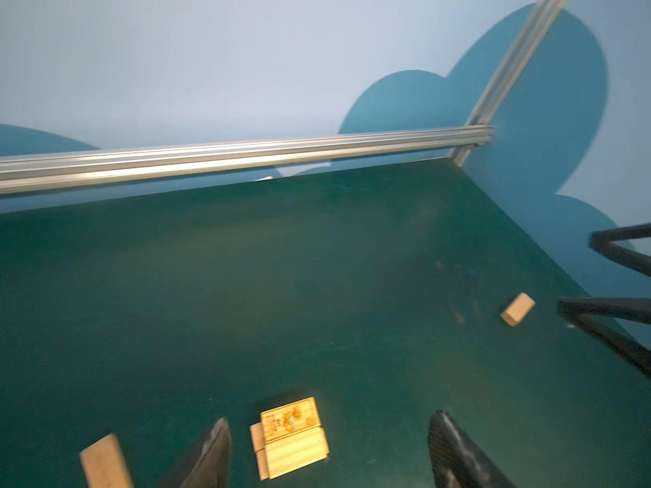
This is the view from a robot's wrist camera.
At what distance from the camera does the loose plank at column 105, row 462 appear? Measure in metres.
0.242 metres
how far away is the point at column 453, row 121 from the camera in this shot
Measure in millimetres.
706 millimetres
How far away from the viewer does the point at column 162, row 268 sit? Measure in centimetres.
39.5 centimetres
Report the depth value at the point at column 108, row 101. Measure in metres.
0.394 metres
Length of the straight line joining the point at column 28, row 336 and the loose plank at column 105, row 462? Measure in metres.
0.175 metres
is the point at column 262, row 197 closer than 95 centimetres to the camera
yes
